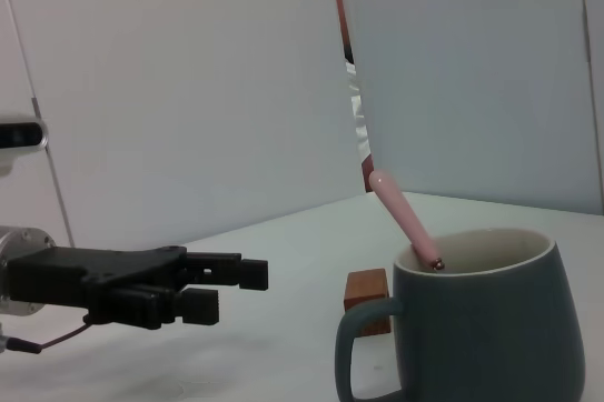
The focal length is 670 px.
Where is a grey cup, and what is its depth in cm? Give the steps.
Pixel: (491, 345)
Opposite edges: (336, 356), (578, 329)
Size in pixels = sqrt((578 - 336)**2 + (356 - 329)**2) = 244 px
Actual size ~ 11.7 cm
Distance from the camera = focal length * actual size / size in pixels = 670 * 11.7 / 244 = 32.1 cm
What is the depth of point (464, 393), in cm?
31.0
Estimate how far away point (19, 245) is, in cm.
44.1
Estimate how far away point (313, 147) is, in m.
0.954
